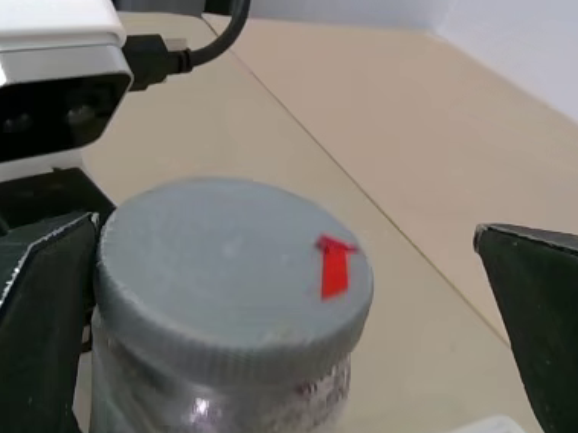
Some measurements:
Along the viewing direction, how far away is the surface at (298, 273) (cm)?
9.9 cm
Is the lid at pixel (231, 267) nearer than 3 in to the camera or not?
no
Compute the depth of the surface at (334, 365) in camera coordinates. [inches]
3.9 in
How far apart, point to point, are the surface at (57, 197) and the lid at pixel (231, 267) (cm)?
10.1 cm
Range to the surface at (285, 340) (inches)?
3.5 in
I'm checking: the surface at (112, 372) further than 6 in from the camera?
no
